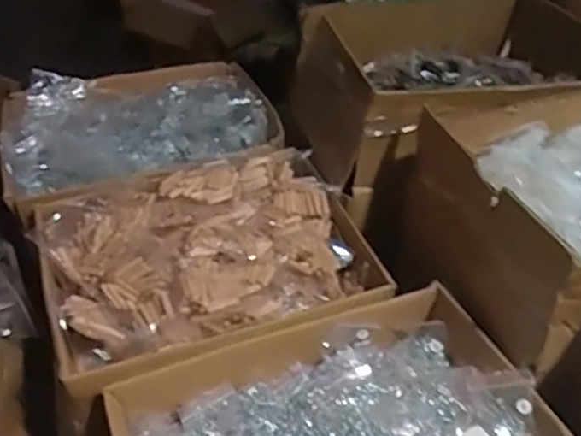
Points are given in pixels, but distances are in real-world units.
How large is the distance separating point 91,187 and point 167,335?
0.201m

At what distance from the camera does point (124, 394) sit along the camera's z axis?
0.514 metres

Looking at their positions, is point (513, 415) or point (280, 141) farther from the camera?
point (280, 141)

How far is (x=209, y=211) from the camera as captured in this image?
650mm

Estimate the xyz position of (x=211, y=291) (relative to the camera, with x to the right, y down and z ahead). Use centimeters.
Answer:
(-7.2, 6.7, 58.4)

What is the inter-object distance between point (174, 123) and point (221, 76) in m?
0.129

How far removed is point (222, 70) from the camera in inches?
34.85

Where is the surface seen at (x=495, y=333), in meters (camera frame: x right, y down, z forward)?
(0.206, 0.116, 0.658)

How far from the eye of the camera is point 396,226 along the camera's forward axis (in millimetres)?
732

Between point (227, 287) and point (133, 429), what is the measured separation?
0.482ft

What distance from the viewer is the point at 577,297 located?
0.473 m

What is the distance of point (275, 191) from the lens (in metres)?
0.692

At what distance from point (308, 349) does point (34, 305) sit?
0.310m

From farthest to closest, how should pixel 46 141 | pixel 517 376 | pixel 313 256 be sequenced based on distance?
pixel 46 141, pixel 313 256, pixel 517 376

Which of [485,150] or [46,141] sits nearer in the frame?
[485,150]

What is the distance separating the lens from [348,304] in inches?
23.04

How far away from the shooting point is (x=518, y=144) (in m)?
0.666

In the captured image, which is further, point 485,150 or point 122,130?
point 122,130

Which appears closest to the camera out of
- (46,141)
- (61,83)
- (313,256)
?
(313,256)

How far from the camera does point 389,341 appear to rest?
60.6cm

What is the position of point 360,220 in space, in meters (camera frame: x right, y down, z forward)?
(0.078, 0.002, 0.719)

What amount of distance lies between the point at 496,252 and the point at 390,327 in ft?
0.411

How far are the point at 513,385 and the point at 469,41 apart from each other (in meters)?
0.510
